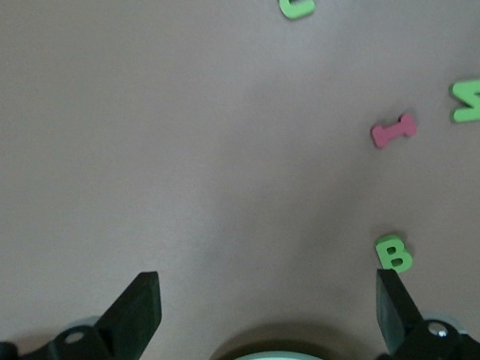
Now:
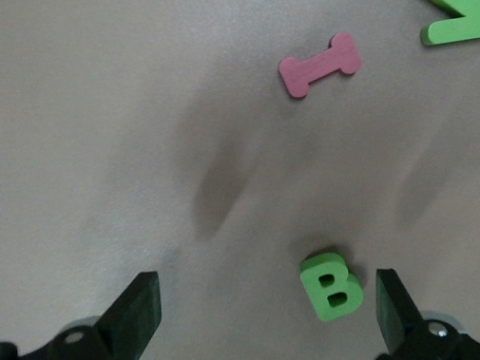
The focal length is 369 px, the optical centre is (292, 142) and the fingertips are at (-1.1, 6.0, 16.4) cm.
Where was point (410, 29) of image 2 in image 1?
[444, 113]
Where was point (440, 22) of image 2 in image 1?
[460, 110]
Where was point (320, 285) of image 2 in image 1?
[387, 253]
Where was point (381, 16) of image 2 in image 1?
[428, 105]
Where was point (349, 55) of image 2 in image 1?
[410, 126]
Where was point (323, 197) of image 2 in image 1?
[391, 202]
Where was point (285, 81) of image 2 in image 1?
[374, 138]
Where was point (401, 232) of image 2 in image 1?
[435, 225]
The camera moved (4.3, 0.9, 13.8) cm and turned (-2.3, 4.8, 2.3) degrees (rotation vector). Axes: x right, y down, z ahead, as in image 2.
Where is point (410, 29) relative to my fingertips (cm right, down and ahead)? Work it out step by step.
Match in image 1: (444, 113)
Lens distortion: small
Without the rotation = (444, 113) rotated by (2.3, -4.8, -2.3) degrees = (408, 94)
Shift in y = 94 − 29 = 65 px
Pixels from centre = 94 − 142 = -48 px
Depth = (focal length × move down − pixels from centre × move ahead) ÷ shift = (369 × 0.9 − (-48) × 13.8) ÷ 65 = (332.1 − (-662.4)) ÷ 65 = 994.5 ÷ 65 = 15.3 cm
Right of the camera = (x − centre x) × depth ÷ focal length = (410 − 292) × 15.3 ÷ 369 = 4.9 cm
Down from the camera = (y − centre y) × depth ÷ focal length = (29 − 142) × 15.3 ÷ 369 = -4.7 cm
Offset = (right, down, depth) − fingertips = (4.9, -4.7, 15.3) − (-1.1, 6.0, 16.4) = (6.0, -10.7, -1.1) cm
Between the fingers? no
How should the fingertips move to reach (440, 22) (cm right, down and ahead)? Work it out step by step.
Match in image 1: (460, 110)
Lens distortion: small
Without the rotation = (460, 110) rotated by (2.3, -4.8, -2.3) degrees = (423, 90)
Shift in y = 90 − 22 = 68 px
Pixels from centre = 90 − 142 = -52 px
Depth = (focal length × move down − pixels from centre × move ahead) ÷ shift = (369 × 0.9 − (-52) × 13.8) ÷ 68 = (332.1 − (-717.6)) ÷ 68 = 1049.7 ÷ 68 = 15.4 cm
Right of the camera = (x − centre x) × depth ÷ focal length = (440 − 292) × 15.4 ÷ 369 = 6.2 cm
Down from the camera = (y − centre y) × depth ÷ focal length = (22 − 142) × 15.4 ÷ 369 = -5.0 cm
Offset = (right, down, depth) − fingertips = (6.2, -5.0, 15.4) − (-1.1, 6.0, 16.4) = (7.3, -11.0, -1.0) cm
Between the fingers? no
